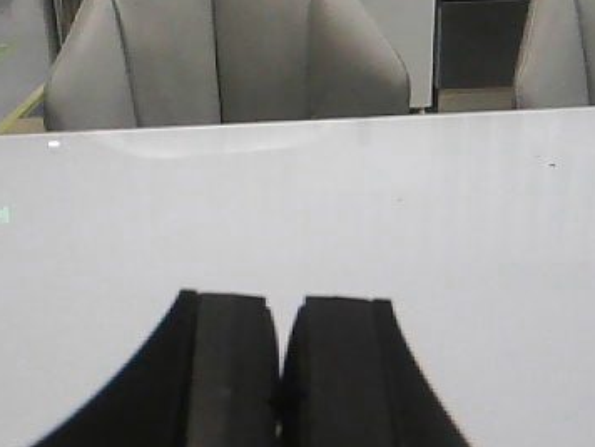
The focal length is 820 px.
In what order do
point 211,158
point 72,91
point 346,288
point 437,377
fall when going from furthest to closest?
point 72,91, point 211,158, point 346,288, point 437,377

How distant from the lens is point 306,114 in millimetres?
1168

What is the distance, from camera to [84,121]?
1053 millimetres

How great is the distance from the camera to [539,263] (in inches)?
22.78

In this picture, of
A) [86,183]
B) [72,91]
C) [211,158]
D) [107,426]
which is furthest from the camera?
[72,91]

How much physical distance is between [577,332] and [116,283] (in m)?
0.30

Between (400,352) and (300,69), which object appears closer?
(400,352)

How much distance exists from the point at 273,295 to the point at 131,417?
465 mm

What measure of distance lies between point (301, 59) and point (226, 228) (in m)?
0.56

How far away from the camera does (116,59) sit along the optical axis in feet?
3.63

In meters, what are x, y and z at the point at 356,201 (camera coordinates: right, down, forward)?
(0.051, -0.019, 0.699)

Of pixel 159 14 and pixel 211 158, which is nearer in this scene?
pixel 211 158

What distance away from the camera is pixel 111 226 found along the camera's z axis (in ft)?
2.19

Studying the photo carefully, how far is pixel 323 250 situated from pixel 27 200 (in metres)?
0.29

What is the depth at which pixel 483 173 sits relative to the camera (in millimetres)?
749

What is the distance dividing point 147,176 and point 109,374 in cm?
33.1

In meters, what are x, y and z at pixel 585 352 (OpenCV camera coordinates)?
(0.164, 0.073, 0.477)

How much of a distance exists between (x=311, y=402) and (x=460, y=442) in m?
0.02

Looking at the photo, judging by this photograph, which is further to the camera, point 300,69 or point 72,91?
point 300,69

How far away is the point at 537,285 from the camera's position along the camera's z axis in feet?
1.81

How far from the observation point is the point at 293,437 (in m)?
0.09

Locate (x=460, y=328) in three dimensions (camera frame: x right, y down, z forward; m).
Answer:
(0.099, 0.063, 0.504)

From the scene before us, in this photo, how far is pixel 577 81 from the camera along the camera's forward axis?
1.07 meters
